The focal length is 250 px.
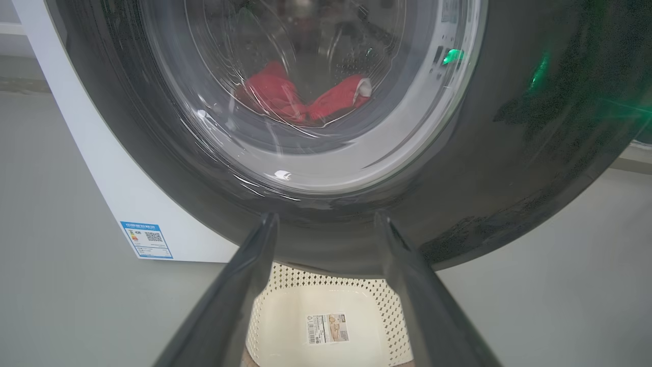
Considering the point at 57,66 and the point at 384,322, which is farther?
the point at 384,322

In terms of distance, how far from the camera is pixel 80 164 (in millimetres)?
636

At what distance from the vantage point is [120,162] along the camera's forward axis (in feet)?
1.160

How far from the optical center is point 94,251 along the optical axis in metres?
0.487

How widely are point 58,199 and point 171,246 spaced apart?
34.7 cm

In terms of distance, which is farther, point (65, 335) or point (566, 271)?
point (566, 271)

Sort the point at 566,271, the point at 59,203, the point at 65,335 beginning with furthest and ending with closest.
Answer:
the point at 566,271
the point at 59,203
the point at 65,335

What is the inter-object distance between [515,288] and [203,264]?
2.639 ft

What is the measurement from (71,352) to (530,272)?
42.45 inches

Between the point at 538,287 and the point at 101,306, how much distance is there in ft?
3.441

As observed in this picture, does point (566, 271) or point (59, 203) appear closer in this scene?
point (59, 203)

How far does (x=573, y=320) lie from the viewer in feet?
2.072

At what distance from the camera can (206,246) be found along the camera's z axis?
485 millimetres

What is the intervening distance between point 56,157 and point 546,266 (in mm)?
1477

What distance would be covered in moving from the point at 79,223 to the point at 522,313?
42.19 inches

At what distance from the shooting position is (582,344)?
22.99 inches

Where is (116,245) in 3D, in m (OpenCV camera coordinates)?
(-0.441, 0.103, 0.508)

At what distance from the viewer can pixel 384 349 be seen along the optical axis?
47.8 centimetres

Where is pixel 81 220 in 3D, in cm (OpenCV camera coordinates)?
(-53.9, 5.4, 52.6)

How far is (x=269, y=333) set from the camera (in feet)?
1.498

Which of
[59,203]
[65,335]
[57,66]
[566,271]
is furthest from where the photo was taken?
[566,271]

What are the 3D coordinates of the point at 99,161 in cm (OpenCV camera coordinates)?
(-33.0, -5.1, 35.0)

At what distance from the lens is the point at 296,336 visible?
464 millimetres
